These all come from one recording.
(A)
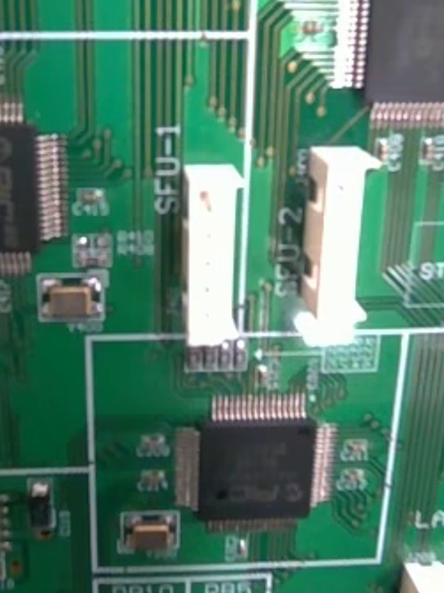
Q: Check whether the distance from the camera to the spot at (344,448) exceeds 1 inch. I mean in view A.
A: Yes
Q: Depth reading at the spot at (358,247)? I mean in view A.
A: 2.2 inches
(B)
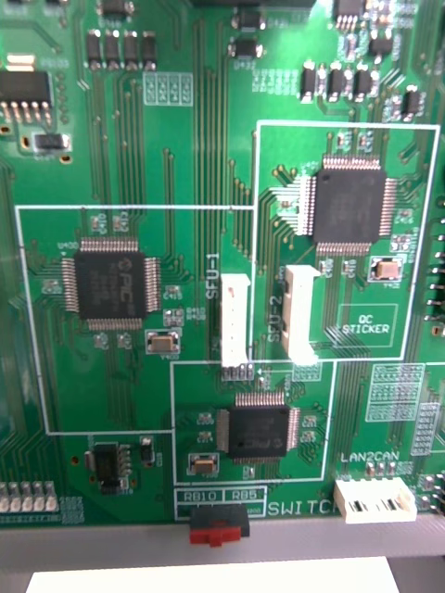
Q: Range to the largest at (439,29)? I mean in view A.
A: 1.9 inches
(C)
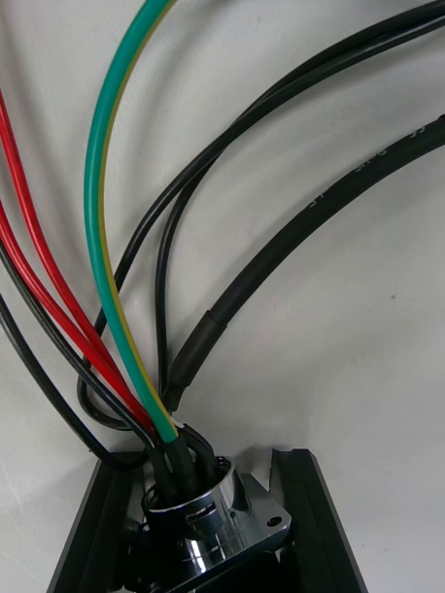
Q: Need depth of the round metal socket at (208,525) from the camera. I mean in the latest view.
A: 3.1 inches
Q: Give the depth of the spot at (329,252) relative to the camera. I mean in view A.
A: 2.0 inches
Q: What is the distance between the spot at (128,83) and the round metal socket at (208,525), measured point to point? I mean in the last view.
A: 3.6 inches
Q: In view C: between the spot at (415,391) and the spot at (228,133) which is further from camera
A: The spot at (415,391)
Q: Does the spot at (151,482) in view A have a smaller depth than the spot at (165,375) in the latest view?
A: Yes
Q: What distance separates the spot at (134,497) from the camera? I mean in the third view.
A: 3.4 inches
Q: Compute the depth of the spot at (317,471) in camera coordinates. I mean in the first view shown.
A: 2.5 inches
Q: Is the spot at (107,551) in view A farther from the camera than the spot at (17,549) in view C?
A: No
